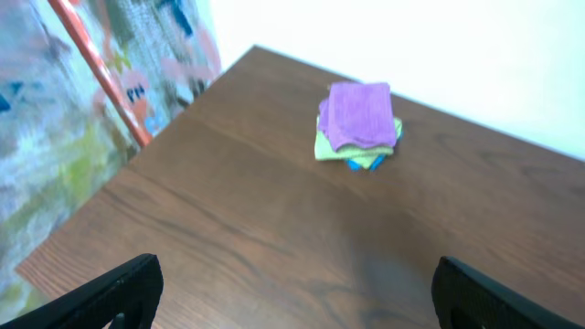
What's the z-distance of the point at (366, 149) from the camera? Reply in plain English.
The depth is 24.9 inches.
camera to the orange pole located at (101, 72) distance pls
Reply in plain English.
Approximately 30.6 inches.
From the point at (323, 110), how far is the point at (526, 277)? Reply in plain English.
That's roughly 20.1 inches.
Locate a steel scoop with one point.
I don't see a steel scoop.
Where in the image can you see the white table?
This image doesn't seem to have a white table in it.
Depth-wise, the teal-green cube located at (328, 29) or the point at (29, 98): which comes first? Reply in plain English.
I'd need a view that shows the teal-green cube, and this one doesn't.
